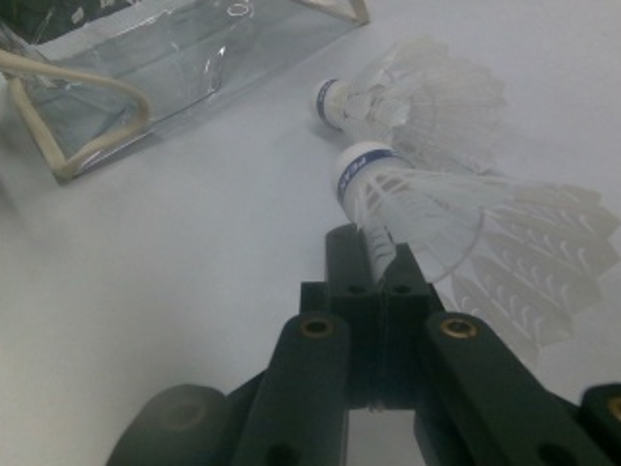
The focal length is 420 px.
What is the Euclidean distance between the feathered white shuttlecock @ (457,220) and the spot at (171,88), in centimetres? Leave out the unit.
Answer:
26.2
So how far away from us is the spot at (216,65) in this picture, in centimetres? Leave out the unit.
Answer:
32.3
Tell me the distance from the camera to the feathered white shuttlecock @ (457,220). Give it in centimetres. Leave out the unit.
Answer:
11.9
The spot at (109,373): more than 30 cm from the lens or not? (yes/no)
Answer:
no
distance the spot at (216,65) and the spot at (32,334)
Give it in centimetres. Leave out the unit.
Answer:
22.4
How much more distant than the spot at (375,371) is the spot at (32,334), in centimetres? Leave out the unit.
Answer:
11.5
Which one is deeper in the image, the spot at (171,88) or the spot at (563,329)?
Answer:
spot at (171,88)
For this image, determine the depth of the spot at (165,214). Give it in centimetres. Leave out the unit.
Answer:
22.6
